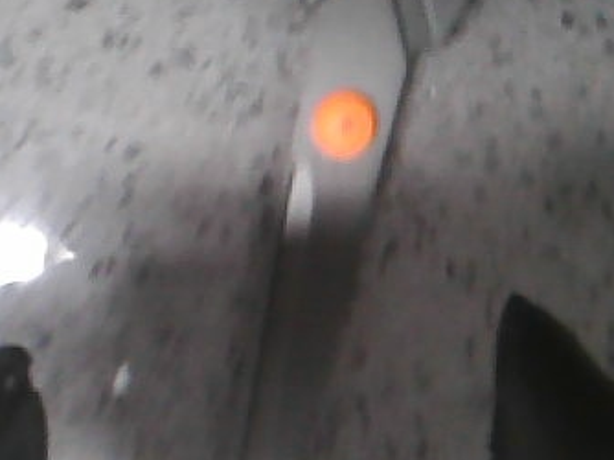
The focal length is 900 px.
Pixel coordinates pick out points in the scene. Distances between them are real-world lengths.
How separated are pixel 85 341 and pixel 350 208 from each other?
0.047 metres

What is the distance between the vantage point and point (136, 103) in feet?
0.459

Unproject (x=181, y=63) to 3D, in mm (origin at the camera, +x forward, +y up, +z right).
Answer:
(139, 26, -20)

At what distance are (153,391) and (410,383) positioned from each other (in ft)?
0.137

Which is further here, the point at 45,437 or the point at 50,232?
the point at 50,232

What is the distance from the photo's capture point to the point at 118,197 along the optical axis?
14.2cm

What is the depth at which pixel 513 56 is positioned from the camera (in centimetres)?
14.4

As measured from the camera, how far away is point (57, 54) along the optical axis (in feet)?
0.452

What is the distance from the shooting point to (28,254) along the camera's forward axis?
0.467 ft

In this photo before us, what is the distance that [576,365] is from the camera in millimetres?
105

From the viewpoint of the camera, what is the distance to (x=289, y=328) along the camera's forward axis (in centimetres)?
14.6

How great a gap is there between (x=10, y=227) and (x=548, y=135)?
8.7 centimetres

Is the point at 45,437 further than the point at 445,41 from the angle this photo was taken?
No

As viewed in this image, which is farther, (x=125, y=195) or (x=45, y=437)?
(x=125, y=195)

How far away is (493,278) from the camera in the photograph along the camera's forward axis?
149mm

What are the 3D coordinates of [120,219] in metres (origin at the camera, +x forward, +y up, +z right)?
(0.143, 0.002, -0.030)

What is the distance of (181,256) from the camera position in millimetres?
144

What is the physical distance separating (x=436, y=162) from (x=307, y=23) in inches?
1.19

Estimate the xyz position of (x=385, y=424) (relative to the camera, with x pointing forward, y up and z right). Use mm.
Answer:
(152, -31, 13)

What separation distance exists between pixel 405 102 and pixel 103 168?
0.160 ft

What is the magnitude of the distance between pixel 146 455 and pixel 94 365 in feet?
0.056
